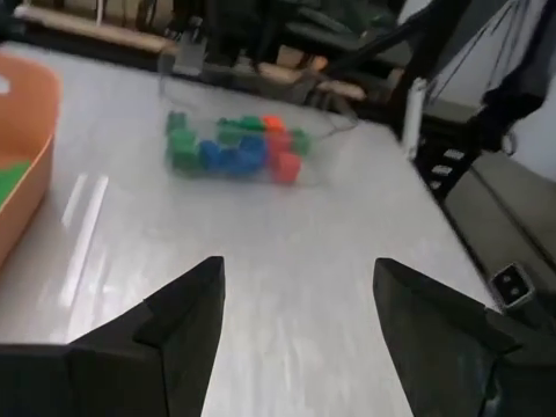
Query: Give me the range from the camera to the spot at pixel (383,255).
Options: 92 centimetres | 320 centimetres | 49 centimetres | 171 centimetres
Result: 49 centimetres
Query: What depth does the camera see the spot at pixel (279,370) at?
Options: 18 centimetres | 33 centimetres
Result: 33 centimetres
Query: Of the spot at pixel (529,308) and the spot at pixel (348,367), which is a longer way from the camera?
Options: the spot at pixel (348,367) | the spot at pixel (529,308)
Result: the spot at pixel (529,308)
Query: Who's farther from the camera here, the spot at pixel (335,395) or the spot at pixel (511,181)?
Options: the spot at pixel (335,395) | the spot at pixel (511,181)
Result: the spot at pixel (511,181)
